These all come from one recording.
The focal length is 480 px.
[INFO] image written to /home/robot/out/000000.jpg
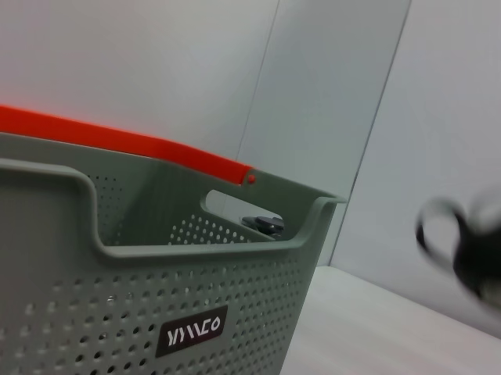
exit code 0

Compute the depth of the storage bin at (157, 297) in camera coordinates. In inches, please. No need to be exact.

roughly 10 inches

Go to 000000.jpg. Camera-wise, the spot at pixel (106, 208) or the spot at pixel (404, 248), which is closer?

the spot at pixel (106, 208)

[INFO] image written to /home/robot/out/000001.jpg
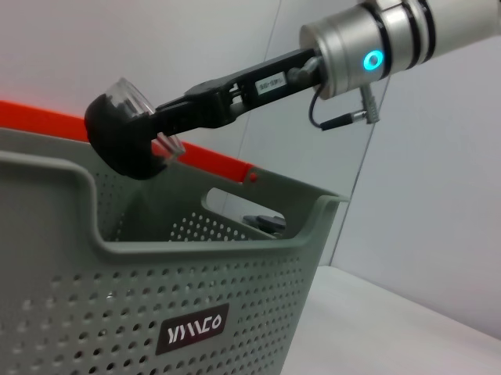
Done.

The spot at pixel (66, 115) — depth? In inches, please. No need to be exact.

roughly 18 inches

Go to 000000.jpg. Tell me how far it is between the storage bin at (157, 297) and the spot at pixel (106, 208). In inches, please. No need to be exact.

roughly 11 inches

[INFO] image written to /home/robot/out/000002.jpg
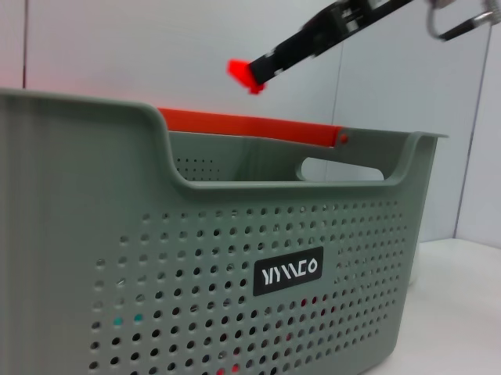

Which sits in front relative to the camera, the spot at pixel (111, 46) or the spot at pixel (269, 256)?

the spot at pixel (269, 256)

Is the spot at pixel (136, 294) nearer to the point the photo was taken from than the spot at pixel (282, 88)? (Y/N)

Y

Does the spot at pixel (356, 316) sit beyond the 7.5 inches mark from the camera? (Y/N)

Y

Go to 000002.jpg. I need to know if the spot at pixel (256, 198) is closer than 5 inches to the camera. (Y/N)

N

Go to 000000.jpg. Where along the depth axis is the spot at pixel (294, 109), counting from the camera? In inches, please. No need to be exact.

roughly 29 inches

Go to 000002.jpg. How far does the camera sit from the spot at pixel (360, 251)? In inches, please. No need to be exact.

roughly 13 inches

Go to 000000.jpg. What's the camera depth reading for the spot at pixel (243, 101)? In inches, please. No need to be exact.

roughly 26 inches

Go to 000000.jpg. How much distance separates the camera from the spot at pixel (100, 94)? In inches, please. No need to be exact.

roughly 20 inches

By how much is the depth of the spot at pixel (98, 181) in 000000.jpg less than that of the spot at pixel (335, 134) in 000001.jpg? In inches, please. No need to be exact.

13 inches

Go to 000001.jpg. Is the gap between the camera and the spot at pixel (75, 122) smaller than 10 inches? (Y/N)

N

